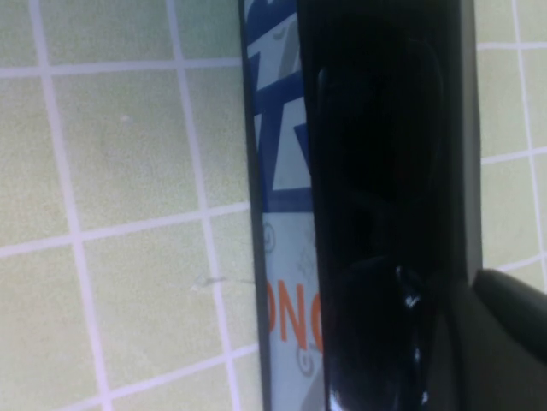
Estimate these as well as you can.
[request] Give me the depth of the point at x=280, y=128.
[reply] 15.8 cm.
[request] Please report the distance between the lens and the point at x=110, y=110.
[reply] 16.0 cm.
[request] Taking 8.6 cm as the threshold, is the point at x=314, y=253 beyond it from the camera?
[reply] Yes.
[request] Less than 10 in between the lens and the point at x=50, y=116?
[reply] Yes.
